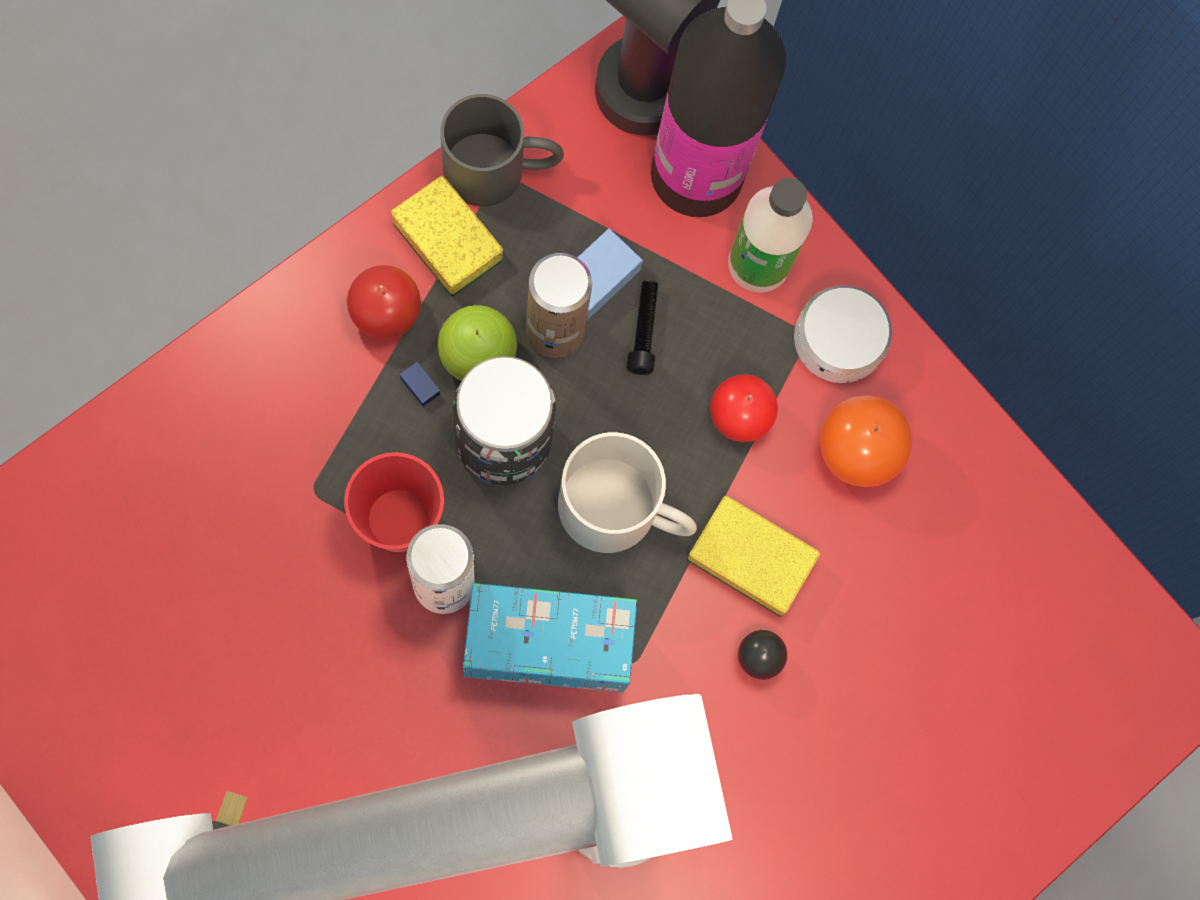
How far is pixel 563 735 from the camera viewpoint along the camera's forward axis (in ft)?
4.70

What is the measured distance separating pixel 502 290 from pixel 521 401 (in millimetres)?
189

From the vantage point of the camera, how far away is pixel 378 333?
1.47 m

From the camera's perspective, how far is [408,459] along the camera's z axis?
4.614 feet

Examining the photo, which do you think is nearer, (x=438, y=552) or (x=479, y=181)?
(x=438, y=552)

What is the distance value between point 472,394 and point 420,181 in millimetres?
277

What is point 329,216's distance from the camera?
2.28m

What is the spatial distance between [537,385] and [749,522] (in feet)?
0.76

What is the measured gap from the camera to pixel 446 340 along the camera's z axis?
1457 millimetres

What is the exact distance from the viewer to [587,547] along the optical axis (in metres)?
1.47

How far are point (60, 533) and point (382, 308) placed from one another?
13.38 inches

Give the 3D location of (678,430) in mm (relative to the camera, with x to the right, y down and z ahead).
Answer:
(71, -18, 1506)

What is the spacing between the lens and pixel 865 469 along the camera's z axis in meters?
1.45

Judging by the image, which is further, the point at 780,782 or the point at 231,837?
the point at 780,782

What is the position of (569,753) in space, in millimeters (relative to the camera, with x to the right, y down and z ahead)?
(-16, 163, 897)

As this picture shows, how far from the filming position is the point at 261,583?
1.45 metres

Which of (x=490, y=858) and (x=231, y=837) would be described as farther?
(x=231, y=837)
